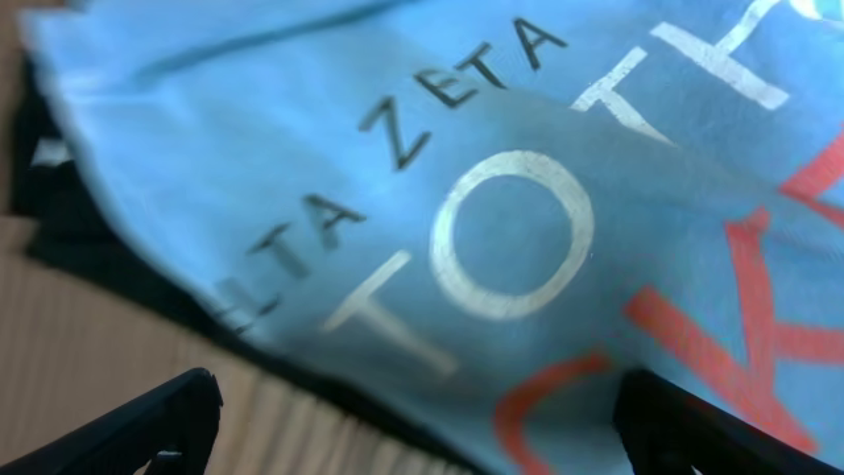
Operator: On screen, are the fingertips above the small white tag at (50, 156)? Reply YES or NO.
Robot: NO
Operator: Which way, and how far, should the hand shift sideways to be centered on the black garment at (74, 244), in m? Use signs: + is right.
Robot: -0.130
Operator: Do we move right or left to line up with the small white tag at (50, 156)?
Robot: left
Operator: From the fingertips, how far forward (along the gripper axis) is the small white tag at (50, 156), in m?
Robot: 0.082
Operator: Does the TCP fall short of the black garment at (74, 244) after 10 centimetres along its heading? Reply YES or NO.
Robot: NO
